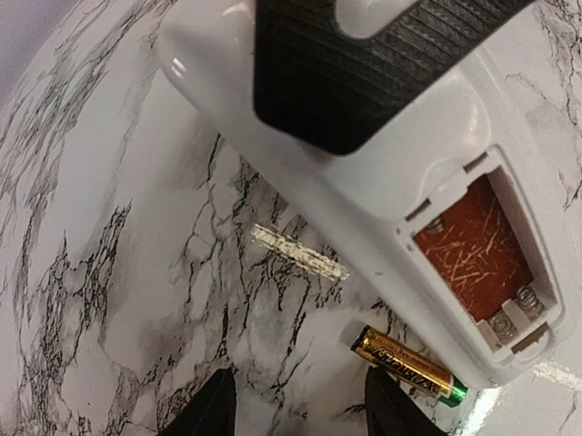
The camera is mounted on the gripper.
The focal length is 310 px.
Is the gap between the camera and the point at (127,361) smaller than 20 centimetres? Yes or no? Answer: yes
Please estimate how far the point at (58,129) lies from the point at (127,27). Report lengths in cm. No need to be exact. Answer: 10 centimetres
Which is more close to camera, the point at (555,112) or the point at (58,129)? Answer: the point at (555,112)
